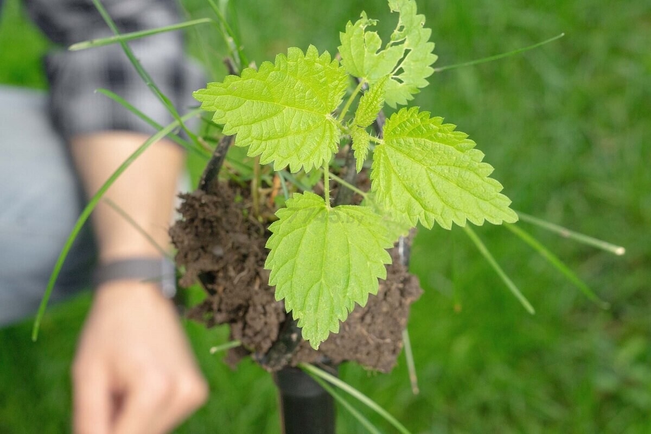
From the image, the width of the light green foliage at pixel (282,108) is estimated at 4.3cm.
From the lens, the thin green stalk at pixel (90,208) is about 39.9cm away.
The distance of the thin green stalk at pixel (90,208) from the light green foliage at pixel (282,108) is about 11.4cm.
